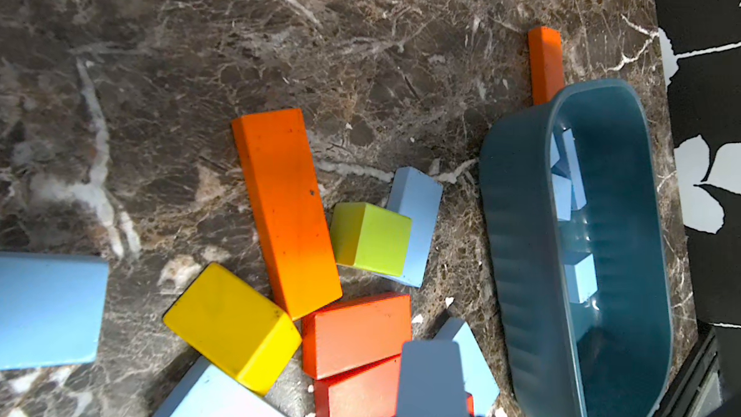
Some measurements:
Find the distance between the orange bar @ (272, 138) and the camera. (in mm) No need to be exact.
Answer:
about 187 millimetres
distance from camera to the broader blue block @ (35, 317) in mm? No need to be exact.
Answer:
about 123 millimetres
How wide is the orange bar @ (272, 138), for grasping purposes in mm? No need to be exact.
Answer:
about 30 millimetres
Check the length of the orange bar @ (272, 138). (in mm) No need to be exact.
Answer:
about 87 millimetres
